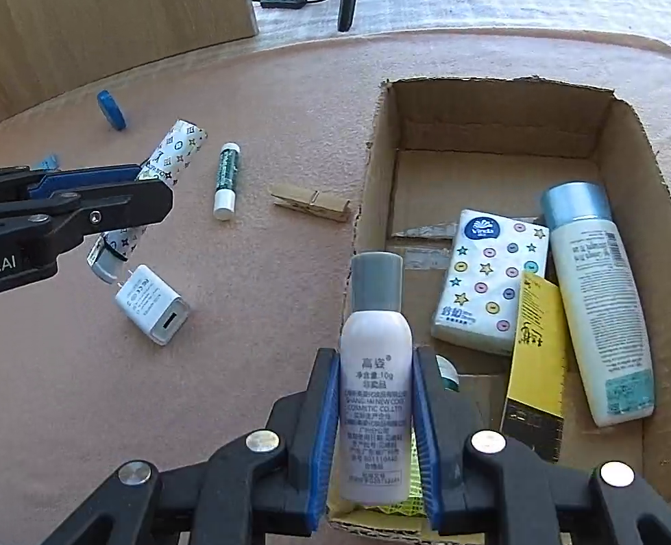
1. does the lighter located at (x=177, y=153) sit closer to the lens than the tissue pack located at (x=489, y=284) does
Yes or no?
yes
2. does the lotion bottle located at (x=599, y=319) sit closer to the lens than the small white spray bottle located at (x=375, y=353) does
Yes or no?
no
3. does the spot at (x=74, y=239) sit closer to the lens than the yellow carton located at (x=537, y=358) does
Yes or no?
yes
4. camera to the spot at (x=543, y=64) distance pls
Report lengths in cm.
33.4
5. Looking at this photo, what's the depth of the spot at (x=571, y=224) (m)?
0.214
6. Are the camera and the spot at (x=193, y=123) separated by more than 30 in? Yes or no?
no
